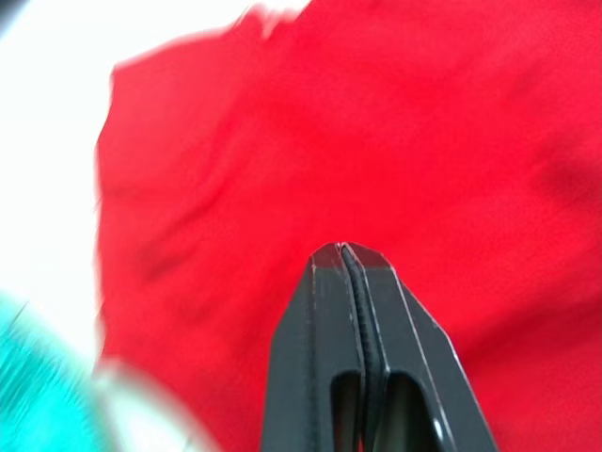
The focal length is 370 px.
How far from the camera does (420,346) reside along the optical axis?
60 millimetres

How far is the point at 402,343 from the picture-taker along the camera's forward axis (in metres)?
0.060

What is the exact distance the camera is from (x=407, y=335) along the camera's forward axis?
62mm

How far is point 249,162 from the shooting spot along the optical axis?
176 mm

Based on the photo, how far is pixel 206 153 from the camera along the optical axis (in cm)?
18.9

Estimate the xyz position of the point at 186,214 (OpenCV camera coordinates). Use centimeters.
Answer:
(-5.3, -0.5, 17.1)

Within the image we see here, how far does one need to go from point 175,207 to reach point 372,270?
0.128m

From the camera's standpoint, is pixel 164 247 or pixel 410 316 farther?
pixel 164 247

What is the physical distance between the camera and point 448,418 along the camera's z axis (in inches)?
2.04

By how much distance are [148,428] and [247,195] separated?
3.96 inches

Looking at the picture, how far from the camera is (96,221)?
0.207 m

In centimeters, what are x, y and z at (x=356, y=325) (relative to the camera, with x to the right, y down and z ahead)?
(0.9, 1.7, 6.3)

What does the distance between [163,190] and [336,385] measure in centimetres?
15.6

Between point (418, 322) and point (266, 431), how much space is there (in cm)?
3.1

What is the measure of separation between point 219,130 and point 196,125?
18 millimetres

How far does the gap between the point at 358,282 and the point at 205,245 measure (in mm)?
105

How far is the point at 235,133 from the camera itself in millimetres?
188

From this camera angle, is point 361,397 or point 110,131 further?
point 110,131

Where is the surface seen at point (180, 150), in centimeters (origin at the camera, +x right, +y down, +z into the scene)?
(-6.4, -4.0, 19.5)

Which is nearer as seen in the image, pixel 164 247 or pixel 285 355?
pixel 285 355

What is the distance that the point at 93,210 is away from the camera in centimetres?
21.5
